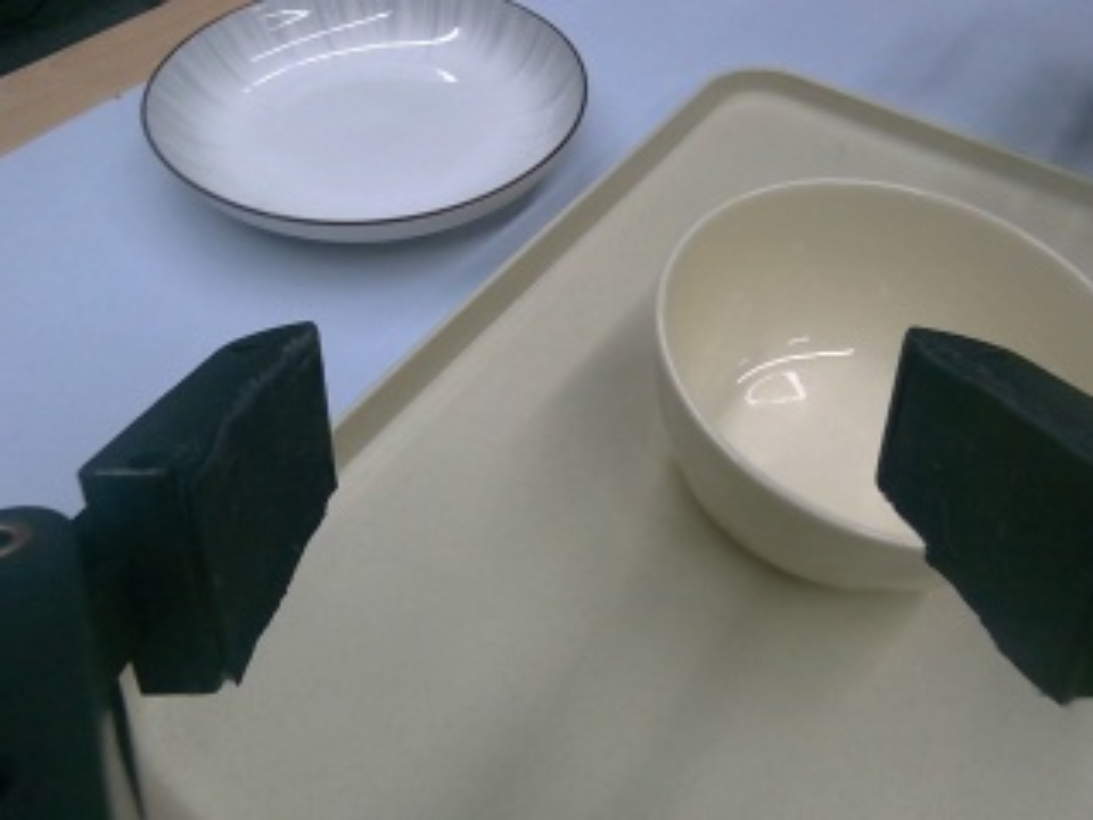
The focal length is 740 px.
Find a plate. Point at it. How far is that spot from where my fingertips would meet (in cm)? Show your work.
Where the fingertips would meet: pixel (589, 378), depth: about 10.8 cm
Plate: pixel (363, 111), depth: about 34.2 cm
Ahead = object depth - fingertip depth = 34.2 - 10.8 = 23.4 cm
Right of the fingertips: about -9.4 cm
Down from the fingertips: about -13.4 cm
Total distance = sqrt(ahead^2 + right^2 + down^2) = sqrt(23.4^2 + (-9.4)^2 + (-13.4)^2) = 28.6 cm
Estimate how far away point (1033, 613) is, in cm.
7.7
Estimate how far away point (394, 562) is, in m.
0.215
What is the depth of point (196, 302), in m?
0.276
